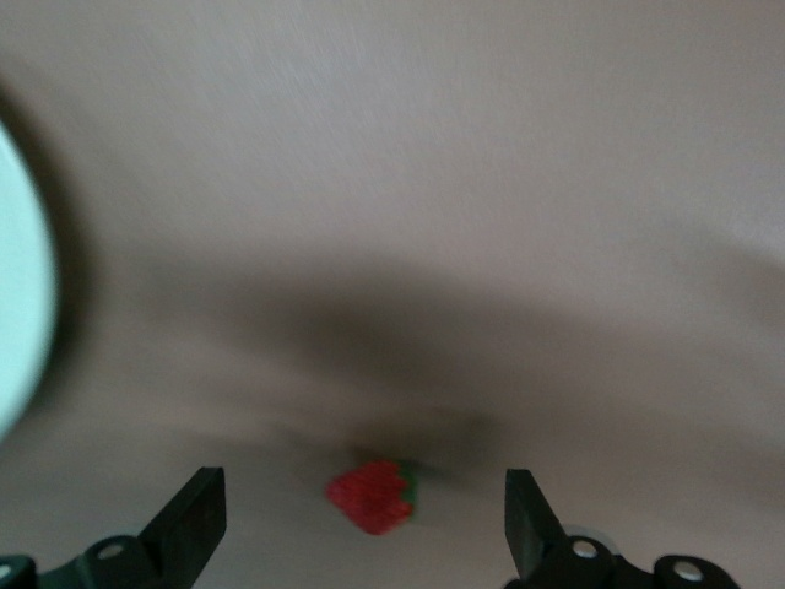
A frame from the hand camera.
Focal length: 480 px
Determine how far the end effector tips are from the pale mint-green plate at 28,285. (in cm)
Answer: 14.2
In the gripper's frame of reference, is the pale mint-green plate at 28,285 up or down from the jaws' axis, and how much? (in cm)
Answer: up: 6.7
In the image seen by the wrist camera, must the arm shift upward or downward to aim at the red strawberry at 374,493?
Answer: down
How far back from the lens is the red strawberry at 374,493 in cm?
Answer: 20.5
